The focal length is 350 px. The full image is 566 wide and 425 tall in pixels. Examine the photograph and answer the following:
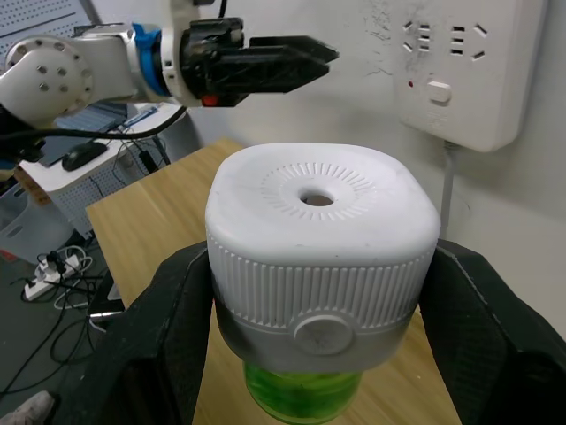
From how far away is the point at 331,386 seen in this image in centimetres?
9.5

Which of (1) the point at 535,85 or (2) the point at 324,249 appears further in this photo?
(1) the point at 535,85

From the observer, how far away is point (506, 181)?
25.0cm

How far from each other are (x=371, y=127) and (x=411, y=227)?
0.284 meters

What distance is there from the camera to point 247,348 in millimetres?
85

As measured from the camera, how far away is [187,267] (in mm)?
79

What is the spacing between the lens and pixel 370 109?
0.329 meters

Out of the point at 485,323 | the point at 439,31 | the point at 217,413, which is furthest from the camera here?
the point at 217,413

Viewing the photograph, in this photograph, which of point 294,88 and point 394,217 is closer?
point 394,217

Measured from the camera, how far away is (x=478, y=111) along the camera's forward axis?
20.4 cm

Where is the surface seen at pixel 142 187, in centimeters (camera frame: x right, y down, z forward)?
(-25.3, -4.3, 62.0)

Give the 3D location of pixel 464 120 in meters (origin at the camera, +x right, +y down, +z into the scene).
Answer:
(0.114, -0.057, 0.215)

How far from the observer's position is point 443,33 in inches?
7.83

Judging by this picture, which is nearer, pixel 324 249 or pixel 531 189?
pixel 324 249

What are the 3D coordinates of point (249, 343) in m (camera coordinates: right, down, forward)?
(-0.008, 0.032, 0.083)

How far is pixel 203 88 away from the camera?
0.261 metres

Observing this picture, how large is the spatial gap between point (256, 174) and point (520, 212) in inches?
9.57

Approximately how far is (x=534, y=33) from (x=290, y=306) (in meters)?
0.190

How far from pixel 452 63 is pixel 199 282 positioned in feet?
0.660

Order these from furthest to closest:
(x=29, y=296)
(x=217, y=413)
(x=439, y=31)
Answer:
(x=29, y=296), (x=217, y=413), (x=439, y=31)

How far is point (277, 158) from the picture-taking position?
105mm

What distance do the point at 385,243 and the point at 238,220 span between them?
0.031 metres
